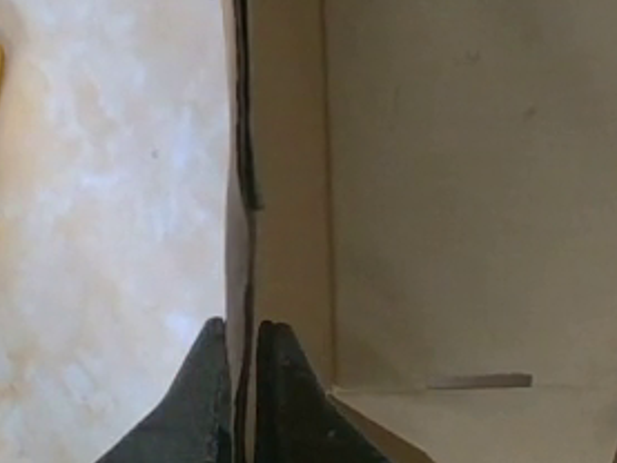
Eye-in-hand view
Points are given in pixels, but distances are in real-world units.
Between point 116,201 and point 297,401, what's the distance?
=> Just about 27 cm.
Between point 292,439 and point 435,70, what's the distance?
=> Just about 18 cm.
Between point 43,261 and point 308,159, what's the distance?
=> Just about 18 cm.
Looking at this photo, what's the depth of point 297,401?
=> About 11 cm from the camera.
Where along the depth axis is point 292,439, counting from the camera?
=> 10 cm.
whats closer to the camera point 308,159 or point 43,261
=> point 308,159
